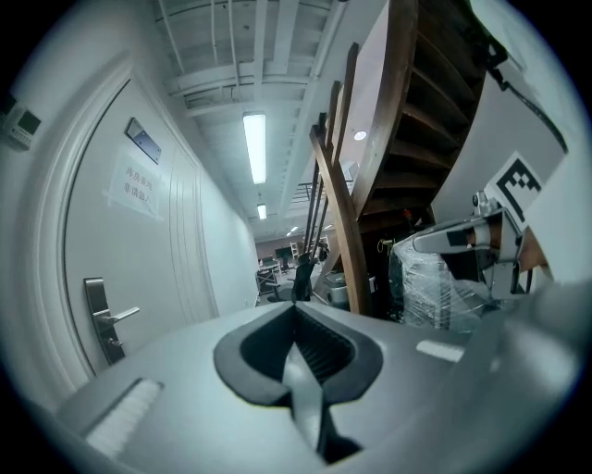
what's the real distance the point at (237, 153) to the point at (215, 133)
About 0.44 metres.
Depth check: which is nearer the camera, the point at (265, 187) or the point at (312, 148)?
The point at (312, 148).
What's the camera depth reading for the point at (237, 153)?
About 1.65 metres.
